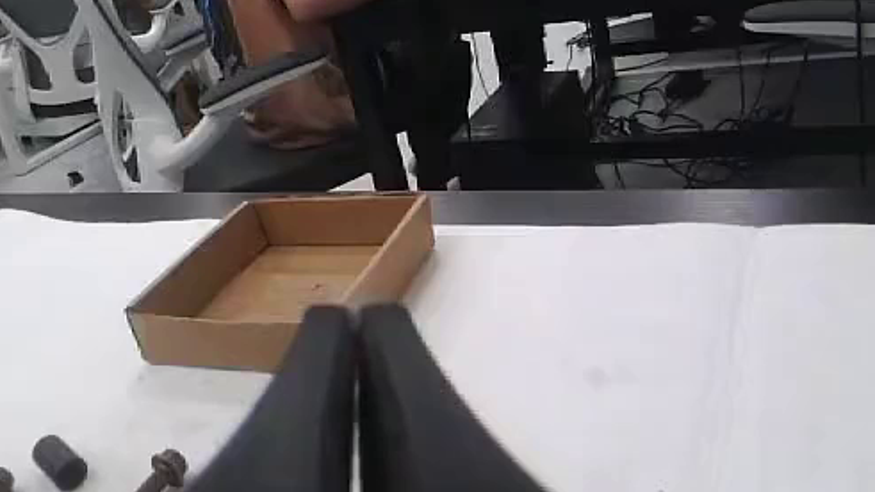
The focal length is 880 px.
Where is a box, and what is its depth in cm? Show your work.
Location: (230, 303)
Edges: (141, 352), (422, 194)
Span in the image = √((422 − 141)² + (352 − 194)²) = 322 px
Physical span ≈ 21.1 cm
Distance from the camera = focal length × physical span / span in the image = 880 × 21.1 / 322 = 57.7 cm
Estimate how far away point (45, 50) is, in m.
2.872
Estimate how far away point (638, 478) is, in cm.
37.4
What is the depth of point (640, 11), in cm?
132.6
